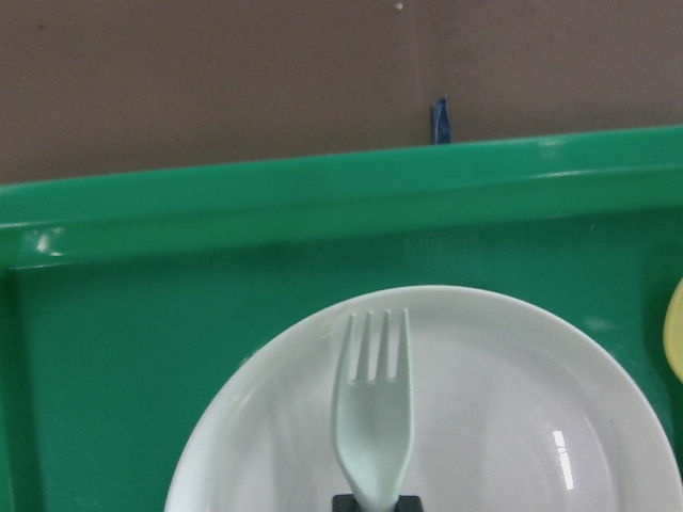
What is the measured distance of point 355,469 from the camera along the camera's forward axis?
0.506 ft

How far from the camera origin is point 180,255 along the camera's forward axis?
7.06 inches

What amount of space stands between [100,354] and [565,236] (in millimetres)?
176

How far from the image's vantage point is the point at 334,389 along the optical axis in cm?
16.5

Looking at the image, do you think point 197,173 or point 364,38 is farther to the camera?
point 364,38

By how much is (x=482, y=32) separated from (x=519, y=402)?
137 mm

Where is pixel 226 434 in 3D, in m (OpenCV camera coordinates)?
(-0.039, 0.060, 0.168)

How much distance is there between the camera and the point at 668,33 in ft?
0.615

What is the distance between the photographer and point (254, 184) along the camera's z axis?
150 millimetres

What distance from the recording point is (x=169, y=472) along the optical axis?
18.1 cm

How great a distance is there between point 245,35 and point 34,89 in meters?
0.079

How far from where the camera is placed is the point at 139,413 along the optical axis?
0.590ft

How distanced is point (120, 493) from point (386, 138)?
16.3 cm

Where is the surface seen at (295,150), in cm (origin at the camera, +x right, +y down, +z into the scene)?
(-1.7, -4.0, 18.3)

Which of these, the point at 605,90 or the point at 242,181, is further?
the point at 605,90

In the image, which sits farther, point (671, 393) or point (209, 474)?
point (671, 393)

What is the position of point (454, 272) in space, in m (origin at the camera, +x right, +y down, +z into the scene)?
(0.042, 0.005, 0.184)

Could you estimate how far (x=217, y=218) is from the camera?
0.535 feet

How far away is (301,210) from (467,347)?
7.5cm

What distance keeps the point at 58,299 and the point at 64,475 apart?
0.210 ft

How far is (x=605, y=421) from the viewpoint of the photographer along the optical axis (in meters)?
0.174
